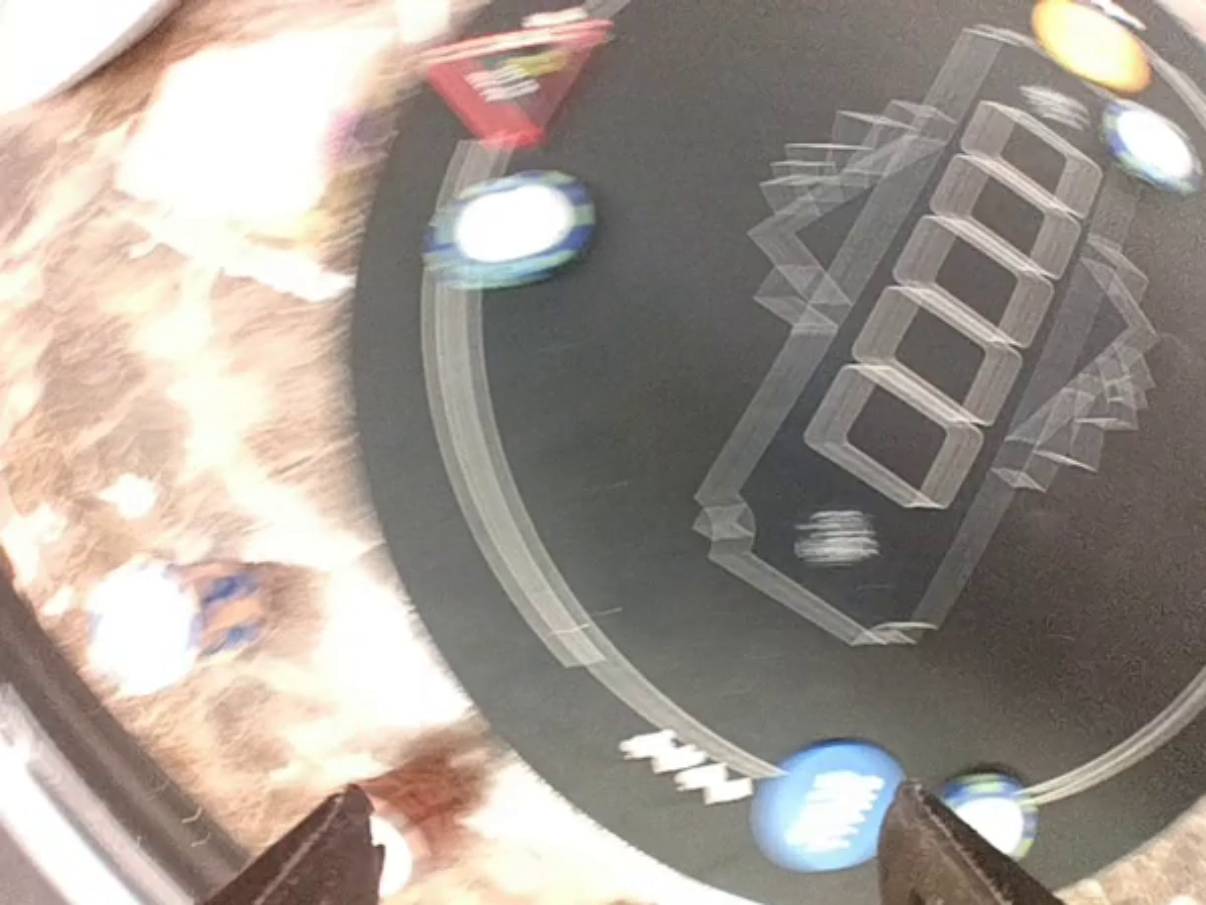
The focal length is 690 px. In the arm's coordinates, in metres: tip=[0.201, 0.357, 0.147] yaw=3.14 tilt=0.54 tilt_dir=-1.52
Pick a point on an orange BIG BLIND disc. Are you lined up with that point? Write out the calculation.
Orange BIG BLIND disc: at (1087, 41)
Where the gripper would land: (644, 678)
Offset right in the picture ≈ 0.216 m
Offset up in the picture ≈ 0.275 m
Picture right, in the arm's axes = (cos(yaw), sin(yaw)) = (cos(3.14), sin(3.14)) = (-1.000, 0.002)
Picture up, in the arm's axes = (-sin(yaw), cos(yaw)) = (-0.002, -1.000)
Move = offset right × picture right + offset up × picture up = 0.216 × (-1.000, 0.002) + 0.275 × (-0.002, -1.000) = (-0.217, -0.275) m
New position = tip + move = (0.201, 0.357) + (-0.217, -0.275) = (-0.016, 0.082) m
Distance to move = √((-0.217)² + (-0.275)²) = 0.350 m
Lined up (within 0.02 m)? 0.350 ≥ 0.02, so no
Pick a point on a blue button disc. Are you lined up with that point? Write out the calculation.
Blue button disc: at (819, 817)
Where the gripper would land: (644, 678)
Offset right in the picture ≈ 0.060 m
Offset up in the picture ≈ -0.050 m
Picture right, in the arm's axes = (cos(yaw), sin(yaw)) = (cos(3.14), sin(3.14)) = (-1.000, 0.002)
Picture up, in the arm's axes = (-sin(yaw), cos(yaw)) = (-0.002, -1.000)
Move = offset right × picture right + offset up × picture up = 0.060 × (-1.000, 0.002) + (-0.050) × (-0.002, -1.000) = (-0.060, 0.050) m
New position = tip + move = (0.201, 0.357) + (-0.060, 0.050) = (0.141, 0.407) m
Distance to move = √((-0.060)² + 0.050²) = 0.078 m
Lined up (within 0.02 m)? 0.078 ≥ 0.02, so no
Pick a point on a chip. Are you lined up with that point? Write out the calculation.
Chip: at (514, 227)
Where the gripper would land: (644, 678)
Offset right in the picture ≈ -0.043 m
Offset up in the picture ≈ 0.152 m
Picture right, in the arm's axes = (cos(yaw), sin(yaw)) = (cos(3.14), sin(3.14)) = (-1.000, 0.002)
Picture up, in the arm's axes = (-sin(yaw), cos(yaw)) = (-0.002, -1.000)
Move = offset right × picture right + offset up × picture up = -0.043 × (-1.000, 0.002) + 0.152 × (-0.002, -1.000) = (0.043, -0.152) m
New position = tip + move = (0.201, 0.357) + (0.043, -0.152) = (0.244, 0.205) m
Distance to move = √(0.043² + (-0.152)²) = 0.158 m
Lined up (within 0.02 m)? 0.158 ≥ 0.02, so no
